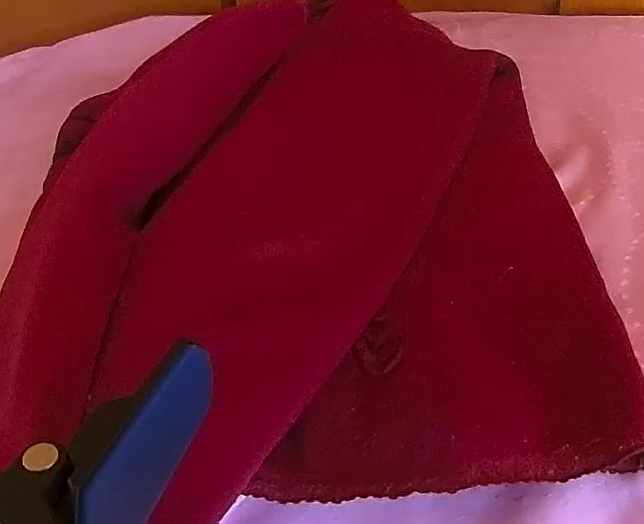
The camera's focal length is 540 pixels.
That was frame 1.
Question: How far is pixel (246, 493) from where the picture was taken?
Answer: 0.171 m or so.

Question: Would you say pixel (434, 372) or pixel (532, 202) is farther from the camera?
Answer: pixel (532, 202)

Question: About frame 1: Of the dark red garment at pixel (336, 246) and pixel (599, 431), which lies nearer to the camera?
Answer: I'd say pixel (599, 431).

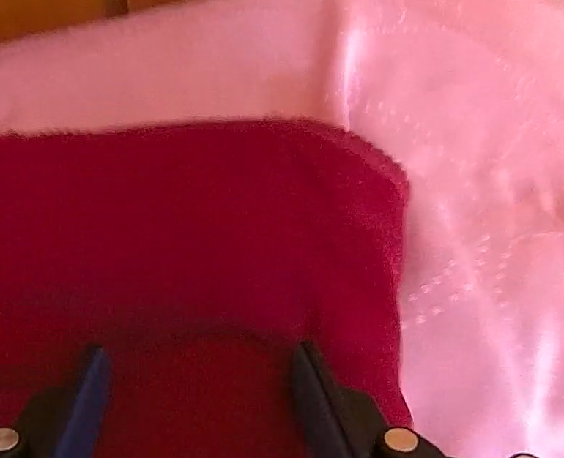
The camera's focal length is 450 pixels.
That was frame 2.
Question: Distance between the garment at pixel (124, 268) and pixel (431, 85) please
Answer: They're about 0.286 m apart.

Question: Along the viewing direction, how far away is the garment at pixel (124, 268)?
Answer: 0.122 m.

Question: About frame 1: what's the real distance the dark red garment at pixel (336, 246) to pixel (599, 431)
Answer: Estimated: 0.132 m.

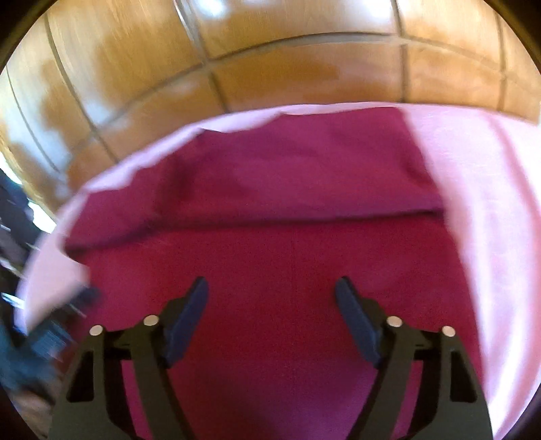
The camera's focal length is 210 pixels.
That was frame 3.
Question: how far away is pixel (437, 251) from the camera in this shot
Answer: It's about 0.109 m away.

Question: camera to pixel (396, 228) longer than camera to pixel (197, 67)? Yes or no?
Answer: No.

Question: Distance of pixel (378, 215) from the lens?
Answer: Approximately 0.138 m.

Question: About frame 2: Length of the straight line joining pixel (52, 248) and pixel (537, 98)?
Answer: The distance is about 0.379 m.

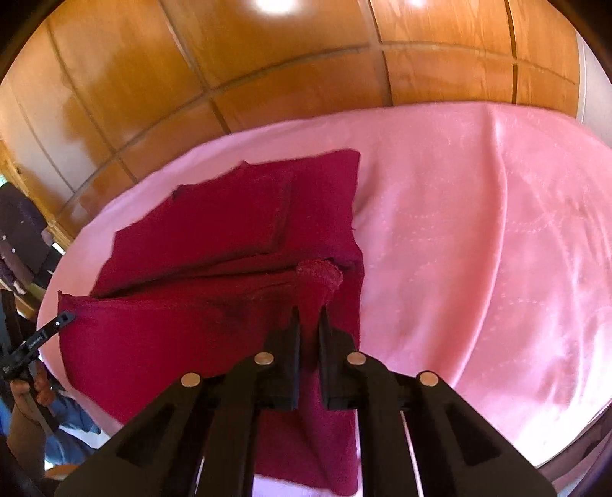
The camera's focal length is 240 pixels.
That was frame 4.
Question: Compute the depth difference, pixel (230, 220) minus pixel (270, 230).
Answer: Close to 0.031 m.

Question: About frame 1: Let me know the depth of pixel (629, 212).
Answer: Approximately 0.259 m.

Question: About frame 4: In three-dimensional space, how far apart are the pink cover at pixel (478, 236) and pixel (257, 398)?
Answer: Just about 0.213 m.

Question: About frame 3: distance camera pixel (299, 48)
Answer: 0.263 m, roughly.

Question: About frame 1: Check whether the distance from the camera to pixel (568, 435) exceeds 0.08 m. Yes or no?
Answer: Yes.

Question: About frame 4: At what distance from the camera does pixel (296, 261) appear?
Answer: Estimated at 0.179 m.

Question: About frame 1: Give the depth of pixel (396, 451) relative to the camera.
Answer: That's 0.174 m.

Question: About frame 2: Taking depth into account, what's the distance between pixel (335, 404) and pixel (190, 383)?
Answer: They're about 0.040 m apart.

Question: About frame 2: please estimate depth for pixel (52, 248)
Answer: I'd say 0.122 m.

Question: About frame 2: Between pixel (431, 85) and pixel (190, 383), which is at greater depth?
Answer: Pixel (431, 85) is deeper.

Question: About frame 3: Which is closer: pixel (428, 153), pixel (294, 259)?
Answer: Pixel (294, 259) is closer.

